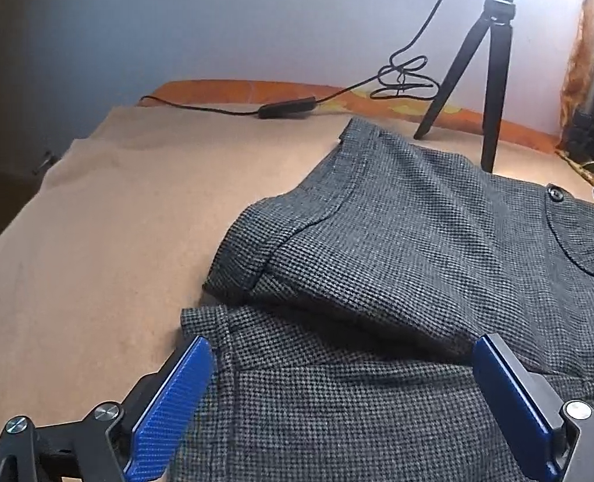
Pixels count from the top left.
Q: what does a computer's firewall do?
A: filters network traffic
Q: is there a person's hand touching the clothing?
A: no, there's no hand in view.
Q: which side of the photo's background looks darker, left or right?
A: the left side
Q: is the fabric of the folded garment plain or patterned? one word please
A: patterned
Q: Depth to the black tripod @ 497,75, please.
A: 27.2 centimetres
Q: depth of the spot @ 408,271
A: 20.4 centimetres
